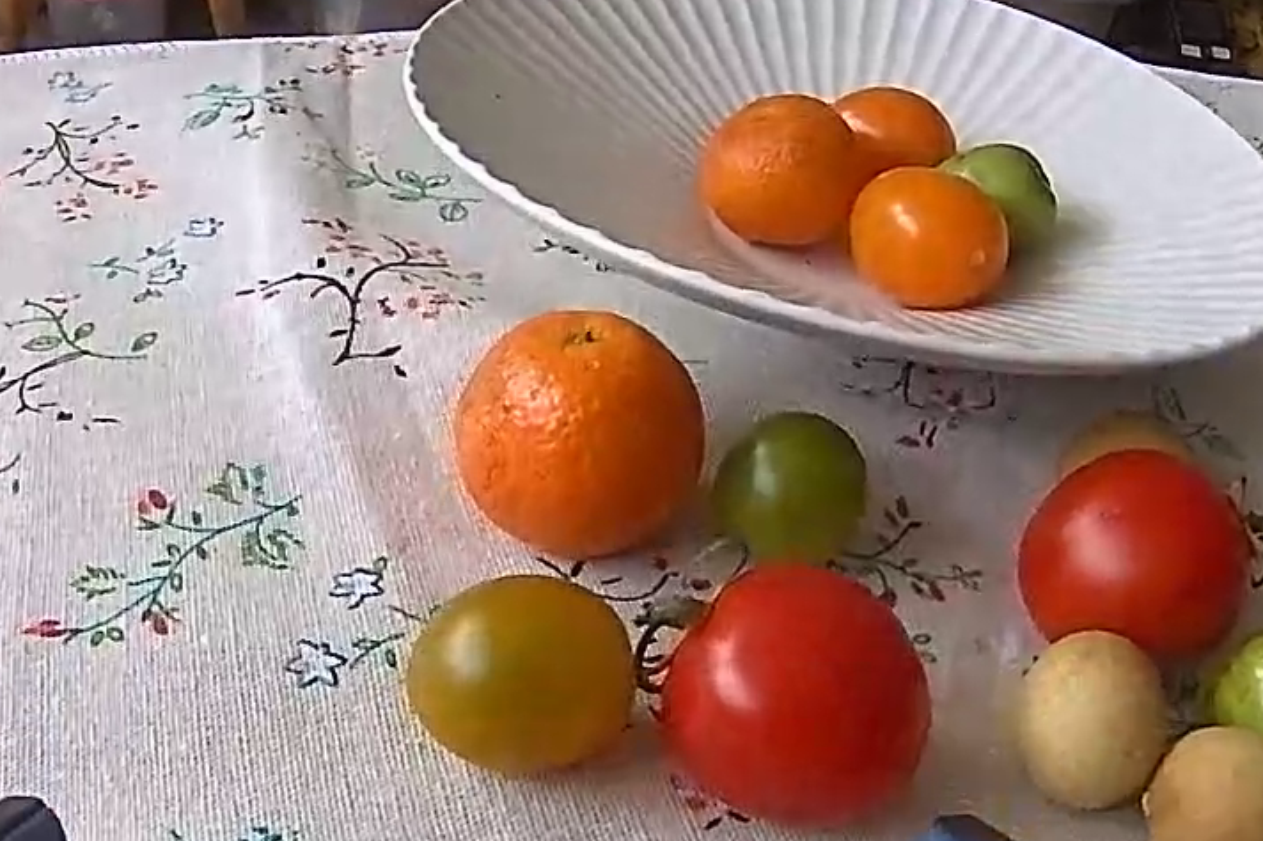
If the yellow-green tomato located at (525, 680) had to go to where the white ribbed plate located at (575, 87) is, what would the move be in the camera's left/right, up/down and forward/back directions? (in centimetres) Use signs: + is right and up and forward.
(+1.6, +12.6, +13.4)
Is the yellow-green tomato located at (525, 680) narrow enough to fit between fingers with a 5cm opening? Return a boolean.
true
